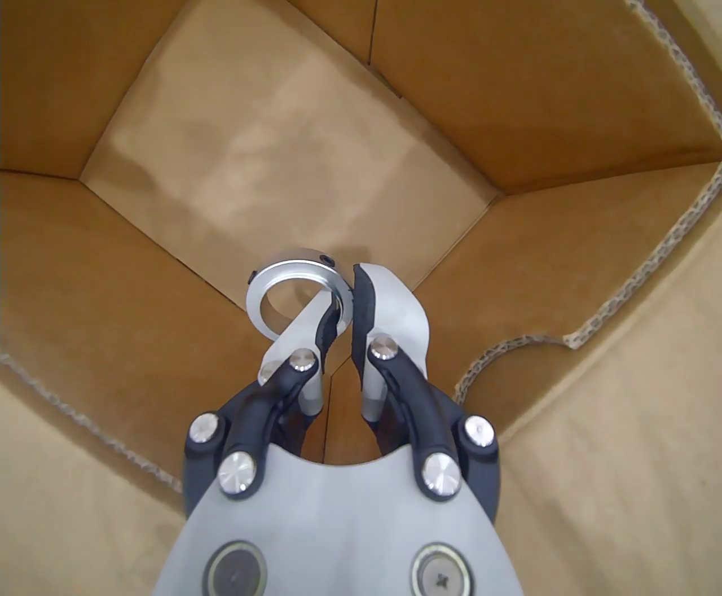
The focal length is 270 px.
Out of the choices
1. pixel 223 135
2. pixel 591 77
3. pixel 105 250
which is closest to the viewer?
pixel 591 77

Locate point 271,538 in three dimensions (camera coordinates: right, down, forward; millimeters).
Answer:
(-15, 48, 48)

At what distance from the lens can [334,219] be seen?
0.219m

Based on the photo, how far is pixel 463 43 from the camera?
11.9 centimetres

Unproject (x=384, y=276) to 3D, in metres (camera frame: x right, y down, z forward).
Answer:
(0.013, -0.004, 0.108)

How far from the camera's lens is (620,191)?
10.8cm

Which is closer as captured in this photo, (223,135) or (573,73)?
(573,73)

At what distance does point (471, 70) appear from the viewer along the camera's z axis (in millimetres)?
131

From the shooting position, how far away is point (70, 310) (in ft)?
0.405

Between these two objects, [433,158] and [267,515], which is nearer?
[267,515]

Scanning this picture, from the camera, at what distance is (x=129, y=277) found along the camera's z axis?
0.170m

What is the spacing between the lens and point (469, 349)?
12.4cm

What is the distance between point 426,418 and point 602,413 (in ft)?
0.203

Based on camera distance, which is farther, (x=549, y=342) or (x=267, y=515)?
(x=549, y=342)

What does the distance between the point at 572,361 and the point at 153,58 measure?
319 millimetres

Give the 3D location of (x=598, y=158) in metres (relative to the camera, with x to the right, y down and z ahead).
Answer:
(0.116, -0.060, 0.116)

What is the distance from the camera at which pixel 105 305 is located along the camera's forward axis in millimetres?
141

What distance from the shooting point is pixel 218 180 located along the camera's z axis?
0.700 ft

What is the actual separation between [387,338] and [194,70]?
0.826 feet

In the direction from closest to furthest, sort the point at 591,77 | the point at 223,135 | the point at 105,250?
the point at 591,77, the point at 105,250, the point at 223,135

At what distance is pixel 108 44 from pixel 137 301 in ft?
0.557

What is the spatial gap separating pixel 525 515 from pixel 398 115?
0.786 ft
